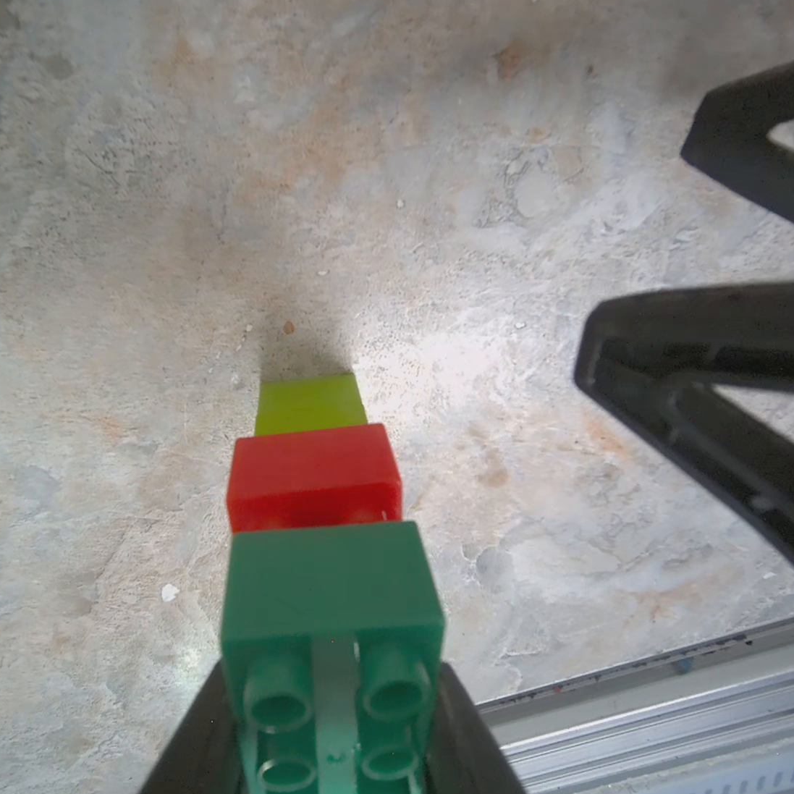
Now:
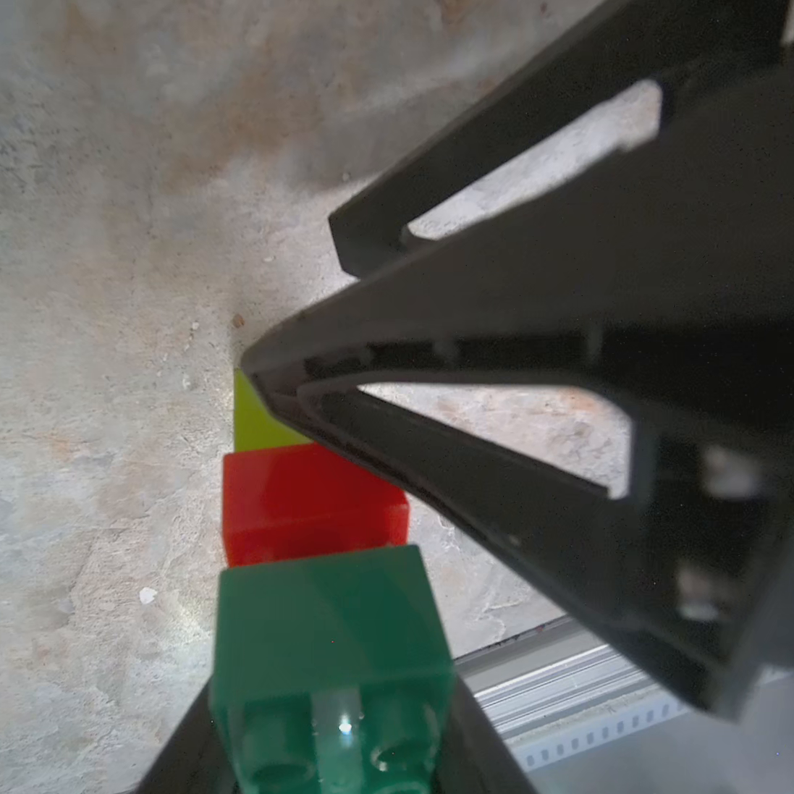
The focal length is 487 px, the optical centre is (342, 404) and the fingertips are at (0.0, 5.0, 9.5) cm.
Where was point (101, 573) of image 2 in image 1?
[129, 563]
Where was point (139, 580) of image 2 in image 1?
[163, 575]
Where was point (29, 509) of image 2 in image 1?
[73, 489]
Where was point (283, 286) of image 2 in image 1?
[333, 299]
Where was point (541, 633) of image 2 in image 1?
[561, 692]
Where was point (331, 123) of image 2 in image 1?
[391, 155]
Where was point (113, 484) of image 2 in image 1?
[154, 474]
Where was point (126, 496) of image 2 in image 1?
[163, 487]
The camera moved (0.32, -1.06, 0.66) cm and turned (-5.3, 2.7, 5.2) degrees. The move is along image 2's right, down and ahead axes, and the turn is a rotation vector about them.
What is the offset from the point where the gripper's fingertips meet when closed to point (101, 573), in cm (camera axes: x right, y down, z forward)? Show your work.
Same point in image 1: (129, 563)
Lens distortion: small
Corrected for the turn = (129, 563) rotated by (5.3, -2.7, -5.2) degrees = (121, 537)
Disparity in y = 537 - 573 = -36 px
Pixels from centre = 537 - 404 = 133 px
Depth = (focal length * move down - pixels from centre * move ahead) / disparity = (487 * (-1.06) - 133 * 0.66) / (-36) = (-516.22 - 87.78) / (-36) = -604 / (-36) = 16.8 cm
Right of the camera: about -8.3 cm
Down from the camera: about 5.4 cm
From the fingertips = (right, down, depth) - fingertips = (-8.3, 5.4, 16.8) - (0.0, 5.0, 9.5) = (-8.3, 0.4, 7.3) cm
Between the fingers? no
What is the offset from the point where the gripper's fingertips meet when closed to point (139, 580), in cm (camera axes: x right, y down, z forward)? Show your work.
Same point in image 1: (163, 575)
Lens distortion: small
Corrected for the turn = (163, 575) rotated by (5.3, -2.7, -5.2) degrees = (156, 545)
Disparity in y = 545 - 580 = -35 px
Pixels from centre = 545 - 404 = 141 px
Depth = (focal length * move down - pixels from centre * move ahead) / disparity = (487 * (-1.06) - 141 * 0.66) / (-35) = (-516.22 - 93.06) / (-35) = -609.28 / (-35) = 17.4 cm
Right of the camera: about -7.2 cm
Down from the camera: about 5.8 cm
From the fingertips = (right, down, depth) - fingertips = (-7.2, 5.8, 17.4) - (0.0, 5.0, 9.5) = (-7.2, 0.8, 7.9) cm
Between the fingers? no
